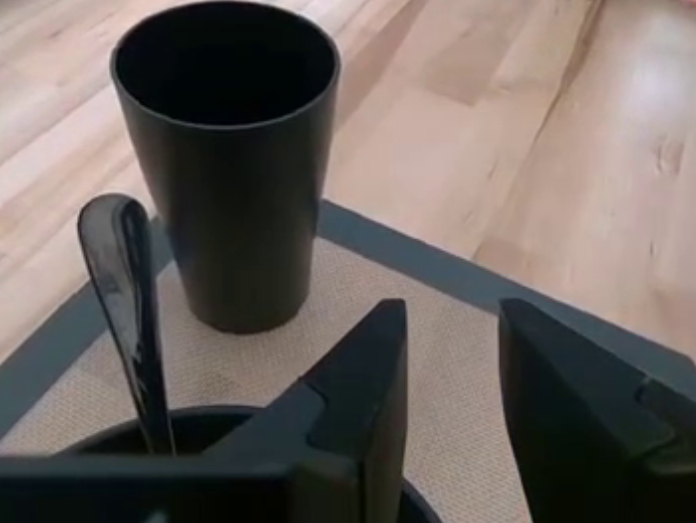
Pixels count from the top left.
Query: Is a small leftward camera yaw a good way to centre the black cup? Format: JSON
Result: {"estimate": "yes"}
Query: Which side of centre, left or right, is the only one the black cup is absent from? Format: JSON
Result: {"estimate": "right"}
